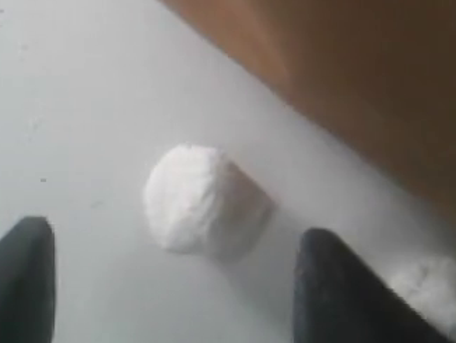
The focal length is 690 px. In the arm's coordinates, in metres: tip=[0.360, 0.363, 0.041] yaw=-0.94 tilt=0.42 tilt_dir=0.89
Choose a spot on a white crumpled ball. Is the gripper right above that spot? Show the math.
White crumpled ball: at (207, 198)
Spot straight below the gripper: (181, 257)
Offset right in the picture ≈ 0.005 m
Offset up in the picture ≈ 0.012 m
Picture right, in the arm's axes = (cos(yaw), sin(yaw)) = (cos(-0.94), sin(-0.94)) = (0.590, -0.808)
Picture up, in the arm's axes = (-sin(yaw), cos(yaw)) = (0.808, 0.590)
Move = offset right × picture right + offset up × picture up = 0.005 × (0.590, -0.808) + 0.012 × (0.808, 0.590) = (0.013, 0.003) m
Goal = tip + move = (0.360, 0.363) + (0.013, 0.003) = (0.373, 0.366) m
Distance to move = √(0.013² + 0.003²) = 0.013 m
Lined up (within 0.02 m)? 0.013 < 0.02, so yes
